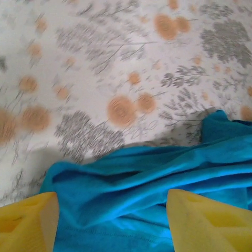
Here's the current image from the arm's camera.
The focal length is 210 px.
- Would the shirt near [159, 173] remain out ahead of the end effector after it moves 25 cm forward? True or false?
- false
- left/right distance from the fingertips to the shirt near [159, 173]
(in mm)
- My estimate is 52 mm to the right.
